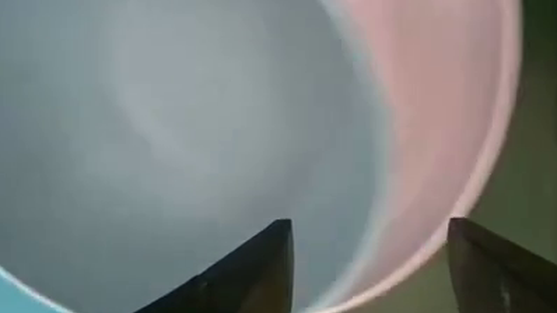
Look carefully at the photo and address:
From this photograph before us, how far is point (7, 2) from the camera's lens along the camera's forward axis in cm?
19.8

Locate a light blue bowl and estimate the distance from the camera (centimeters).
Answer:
[135,87], 20.3 centimeters

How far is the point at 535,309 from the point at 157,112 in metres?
0.174

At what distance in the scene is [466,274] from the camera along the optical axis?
88 mm

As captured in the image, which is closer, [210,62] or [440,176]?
[440,176]

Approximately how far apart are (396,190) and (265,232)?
0.287 ft

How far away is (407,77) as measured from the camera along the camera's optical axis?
0.523 ft

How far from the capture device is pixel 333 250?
0.602 ft

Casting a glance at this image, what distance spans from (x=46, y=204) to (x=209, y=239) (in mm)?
78

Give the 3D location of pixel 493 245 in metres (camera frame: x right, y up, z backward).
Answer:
(0.042, -0.017, -0.083)

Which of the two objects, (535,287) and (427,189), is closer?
(535,287)

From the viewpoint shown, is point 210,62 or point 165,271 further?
point 165,271

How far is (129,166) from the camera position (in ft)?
0.733

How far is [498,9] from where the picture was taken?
122 millimetres

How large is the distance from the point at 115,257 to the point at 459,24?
18.3 cm

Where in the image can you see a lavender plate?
(444, 45)

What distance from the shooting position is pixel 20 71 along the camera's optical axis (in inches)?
8.39

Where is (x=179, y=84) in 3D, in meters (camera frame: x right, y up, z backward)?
(-0.041, 0.030, -0.197)

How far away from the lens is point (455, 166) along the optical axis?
150 millimetres
